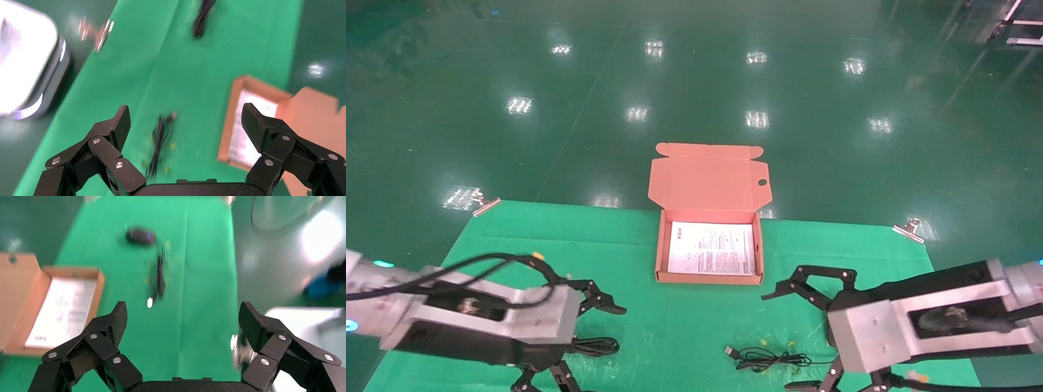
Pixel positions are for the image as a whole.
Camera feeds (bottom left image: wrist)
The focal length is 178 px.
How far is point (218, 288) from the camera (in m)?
0.467
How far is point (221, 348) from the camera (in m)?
0.415
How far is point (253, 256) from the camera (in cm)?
50.1
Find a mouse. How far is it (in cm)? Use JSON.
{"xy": [140, 235], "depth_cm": 51.3}
